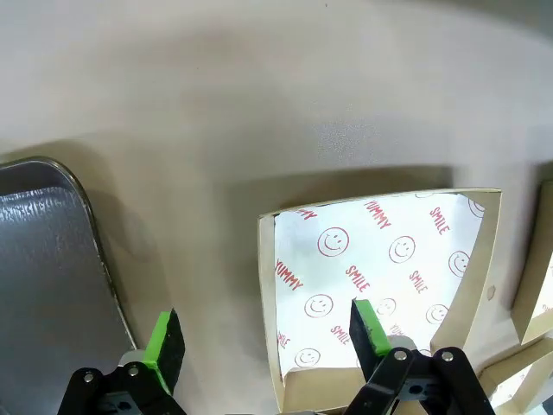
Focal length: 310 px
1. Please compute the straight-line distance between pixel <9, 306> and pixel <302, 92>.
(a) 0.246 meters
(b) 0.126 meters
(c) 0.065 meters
a
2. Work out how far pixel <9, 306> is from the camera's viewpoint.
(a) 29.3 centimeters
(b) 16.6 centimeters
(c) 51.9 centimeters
b
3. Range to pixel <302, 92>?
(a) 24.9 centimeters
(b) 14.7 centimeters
b
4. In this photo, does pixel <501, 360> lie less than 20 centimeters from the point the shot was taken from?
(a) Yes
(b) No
b
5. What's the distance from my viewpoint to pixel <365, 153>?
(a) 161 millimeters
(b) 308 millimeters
a
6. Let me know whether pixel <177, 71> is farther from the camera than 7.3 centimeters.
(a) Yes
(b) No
a
